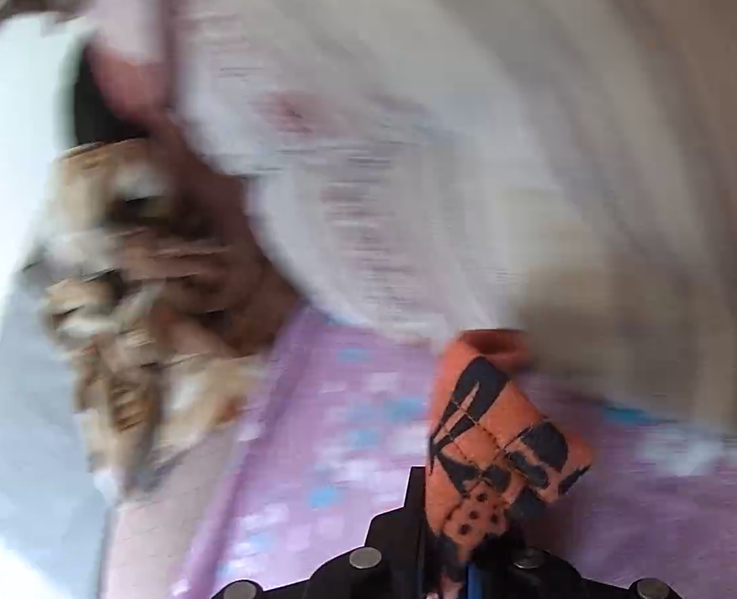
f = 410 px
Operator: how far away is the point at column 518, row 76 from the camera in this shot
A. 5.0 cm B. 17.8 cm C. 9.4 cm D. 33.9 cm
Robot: C
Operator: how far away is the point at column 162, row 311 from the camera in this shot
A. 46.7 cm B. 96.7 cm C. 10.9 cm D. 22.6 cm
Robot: A
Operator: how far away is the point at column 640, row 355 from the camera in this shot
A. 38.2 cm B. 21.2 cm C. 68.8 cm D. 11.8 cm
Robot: D
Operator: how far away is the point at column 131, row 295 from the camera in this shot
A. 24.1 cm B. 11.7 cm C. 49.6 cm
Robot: C
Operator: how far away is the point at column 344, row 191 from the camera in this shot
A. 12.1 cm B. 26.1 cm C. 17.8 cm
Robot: B
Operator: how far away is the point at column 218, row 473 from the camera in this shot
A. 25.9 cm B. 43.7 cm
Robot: B
